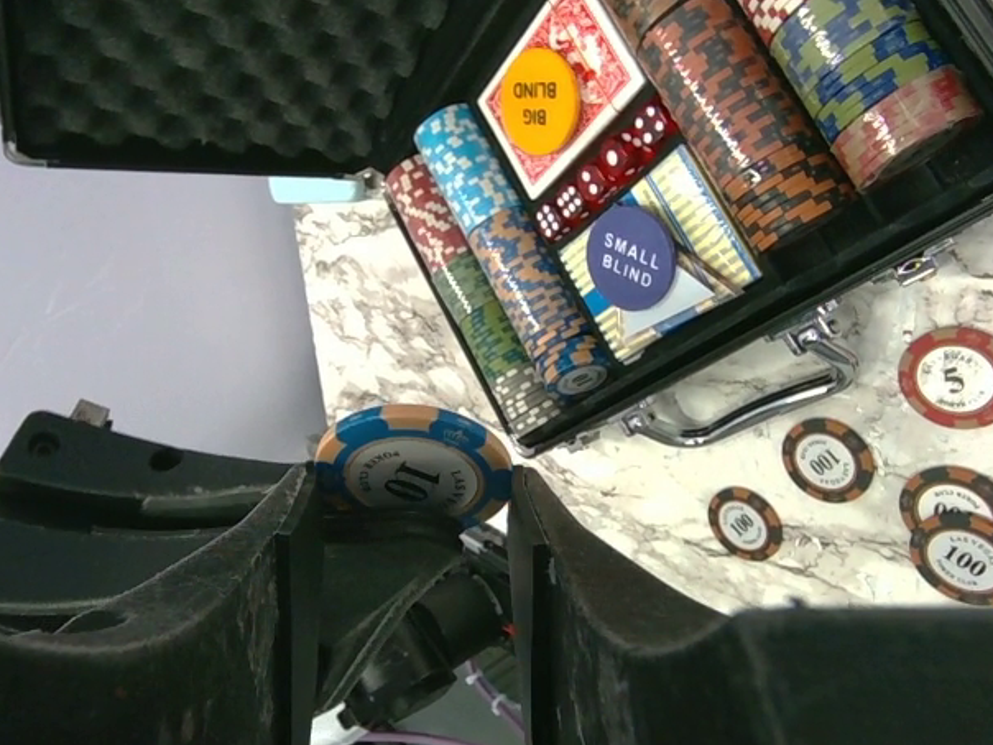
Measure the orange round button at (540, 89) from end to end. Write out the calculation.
Actual size ≈ 4.8 cm
Endpoints: (540, 48), (540, 155)
Apparent size = 155 − 48 = 107 px
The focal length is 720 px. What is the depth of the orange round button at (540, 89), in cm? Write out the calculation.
Distance from the camera = focal length × actual size ÷ apparent size = 720 × 4.8 ÷ 107 = 32.3 cm
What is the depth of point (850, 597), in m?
0.332
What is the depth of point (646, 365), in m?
0.330
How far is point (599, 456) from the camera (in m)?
0.437
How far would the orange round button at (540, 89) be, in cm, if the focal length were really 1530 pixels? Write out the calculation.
Distance from the camera = focal length × actual size ÷ apparent size = 1530 × 4.8 ÷ 107 = 68.6 cm
